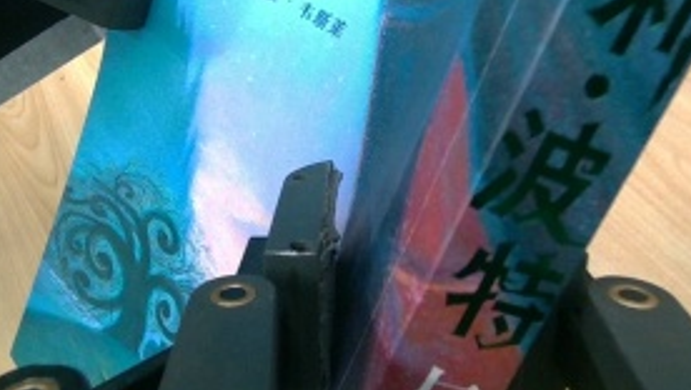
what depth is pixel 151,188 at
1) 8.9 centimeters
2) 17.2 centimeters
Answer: 2
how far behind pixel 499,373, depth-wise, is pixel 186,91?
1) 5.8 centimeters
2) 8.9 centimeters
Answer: 2
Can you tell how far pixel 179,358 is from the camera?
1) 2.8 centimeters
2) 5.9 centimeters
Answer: 2
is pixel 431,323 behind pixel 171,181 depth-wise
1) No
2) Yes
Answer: 1
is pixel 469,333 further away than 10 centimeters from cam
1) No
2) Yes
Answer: 1
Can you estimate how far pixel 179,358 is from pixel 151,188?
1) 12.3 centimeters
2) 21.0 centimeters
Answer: 1
